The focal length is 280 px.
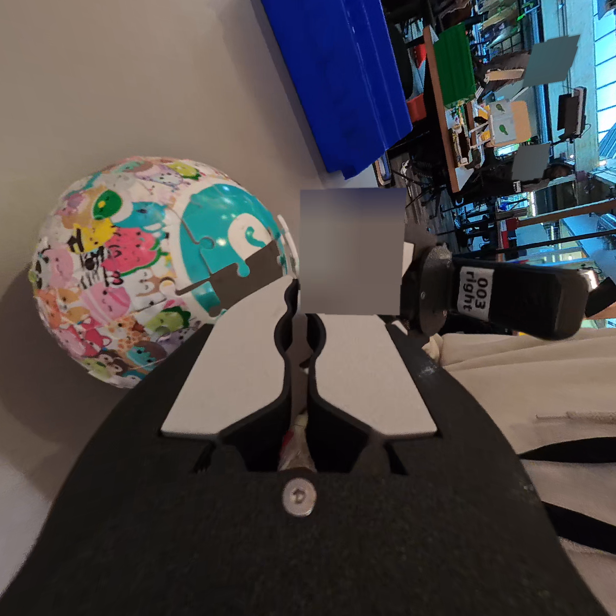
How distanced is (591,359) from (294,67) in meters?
0.525

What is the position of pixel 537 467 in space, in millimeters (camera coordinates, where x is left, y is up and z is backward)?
(-215, -149, -276)

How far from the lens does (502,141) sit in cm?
201.2

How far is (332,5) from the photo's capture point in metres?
0.329

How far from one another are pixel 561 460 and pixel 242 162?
434 millimetres

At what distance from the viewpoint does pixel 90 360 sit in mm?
121

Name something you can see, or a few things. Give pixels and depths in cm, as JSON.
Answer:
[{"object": "ball", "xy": [155, 269], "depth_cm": 10.8}, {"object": "blue plastic bin", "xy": [334, 68], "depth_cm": 36.7}, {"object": "grey worktop", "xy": [112, 71], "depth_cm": 20.9}]

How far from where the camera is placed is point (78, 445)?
177mm

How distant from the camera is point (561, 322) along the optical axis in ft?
0.566

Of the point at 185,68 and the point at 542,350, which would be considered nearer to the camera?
the point at 185,68

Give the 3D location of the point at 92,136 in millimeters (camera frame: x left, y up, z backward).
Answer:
(155, 124, -195)

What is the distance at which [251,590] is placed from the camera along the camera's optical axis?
0.133 feet

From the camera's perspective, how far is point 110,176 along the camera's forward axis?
0.116m

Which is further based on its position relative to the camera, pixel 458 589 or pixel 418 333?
pixel 418 333

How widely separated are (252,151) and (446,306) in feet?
0.894

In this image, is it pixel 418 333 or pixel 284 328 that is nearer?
pixel 284 328

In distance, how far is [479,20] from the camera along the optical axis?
12.914 feet

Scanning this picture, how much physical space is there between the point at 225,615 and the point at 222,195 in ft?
0.430
